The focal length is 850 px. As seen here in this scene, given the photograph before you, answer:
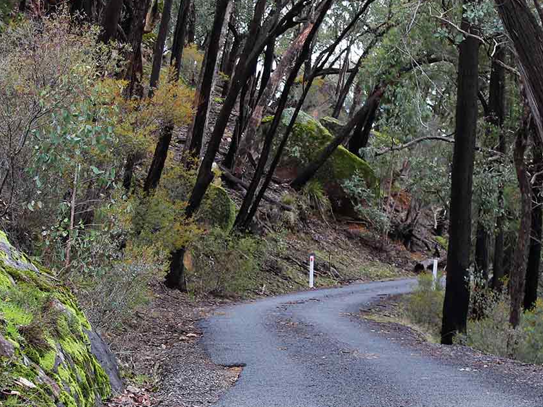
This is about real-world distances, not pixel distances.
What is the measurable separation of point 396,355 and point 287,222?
22258 mm

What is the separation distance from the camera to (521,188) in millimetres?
17827

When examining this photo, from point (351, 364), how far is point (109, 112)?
565cm

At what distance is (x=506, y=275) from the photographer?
31.1 m

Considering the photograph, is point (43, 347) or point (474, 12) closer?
point (43, 347)

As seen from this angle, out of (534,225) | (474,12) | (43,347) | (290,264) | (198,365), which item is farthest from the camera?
(290,264)

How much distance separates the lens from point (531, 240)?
21868 millimetres

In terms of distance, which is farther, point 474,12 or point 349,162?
point 349,162

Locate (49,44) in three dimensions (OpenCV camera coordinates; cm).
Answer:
(-312, -223, 1184)

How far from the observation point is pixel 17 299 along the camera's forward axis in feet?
23.9

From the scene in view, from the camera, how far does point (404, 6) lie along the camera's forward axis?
19.7 metres

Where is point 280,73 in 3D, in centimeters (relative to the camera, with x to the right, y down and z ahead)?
(30, -455, 2962)

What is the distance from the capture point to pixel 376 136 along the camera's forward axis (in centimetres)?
2838

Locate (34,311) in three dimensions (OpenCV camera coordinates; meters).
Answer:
(-2.04, 0.93, 7.31)

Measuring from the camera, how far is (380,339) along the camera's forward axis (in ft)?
44.4

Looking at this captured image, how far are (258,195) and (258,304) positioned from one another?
17.0 feet

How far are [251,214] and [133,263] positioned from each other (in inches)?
488

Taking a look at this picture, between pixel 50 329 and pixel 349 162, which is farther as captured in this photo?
pixel 349 162

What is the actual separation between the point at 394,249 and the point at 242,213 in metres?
17.9

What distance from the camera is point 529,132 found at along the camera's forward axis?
57.9ft

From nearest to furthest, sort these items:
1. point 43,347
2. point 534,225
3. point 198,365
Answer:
1. point 43,347
2. point 198,365
3. point 534,225

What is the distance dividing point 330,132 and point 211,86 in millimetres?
18497

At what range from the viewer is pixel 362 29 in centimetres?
3720
